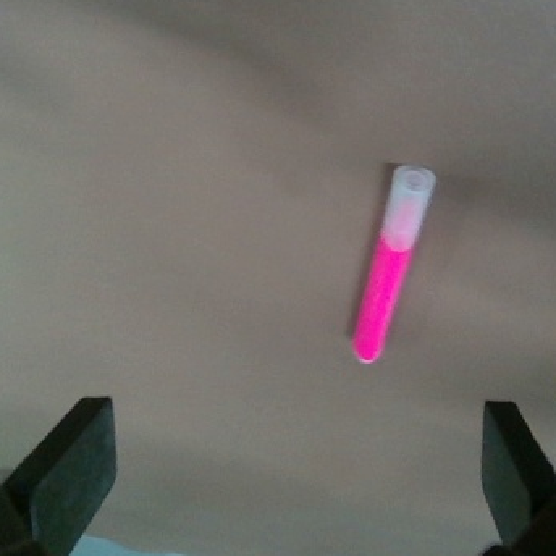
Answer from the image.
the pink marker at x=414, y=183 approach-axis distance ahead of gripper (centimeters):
8.3
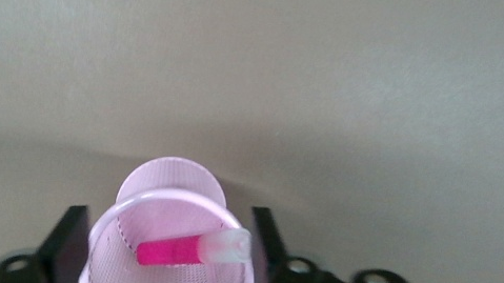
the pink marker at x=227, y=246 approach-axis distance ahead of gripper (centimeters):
3.8
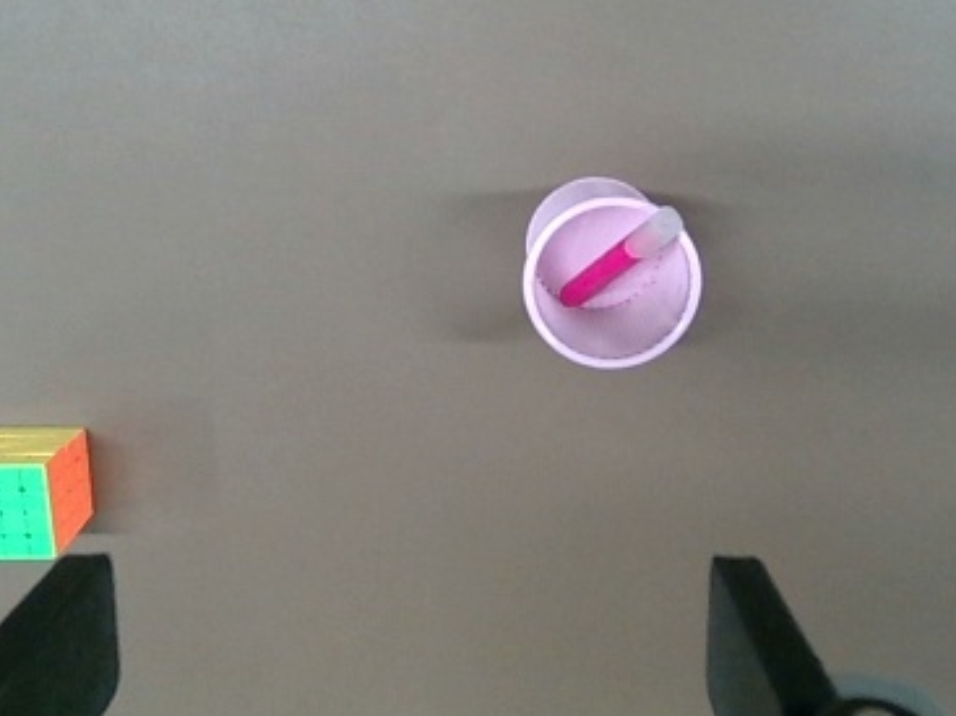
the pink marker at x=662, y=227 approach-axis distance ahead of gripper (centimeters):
34.1
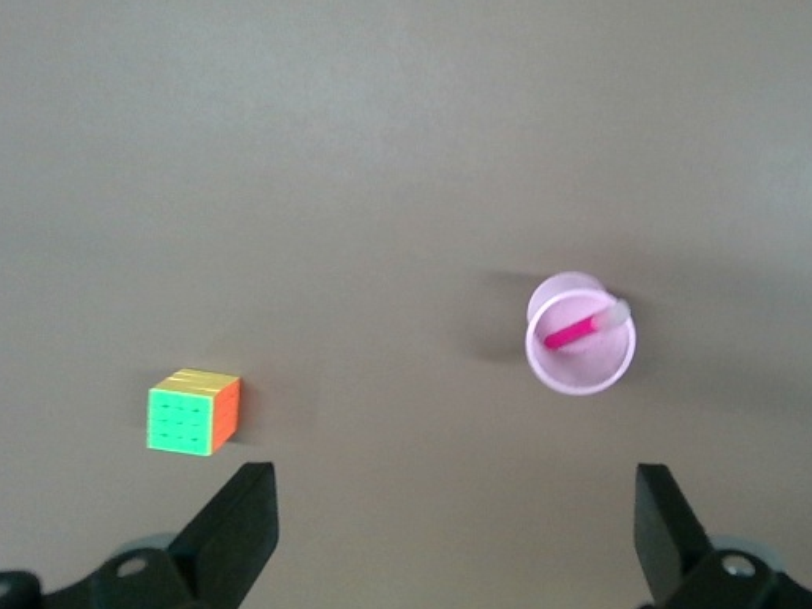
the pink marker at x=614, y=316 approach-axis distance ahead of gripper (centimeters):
33.5
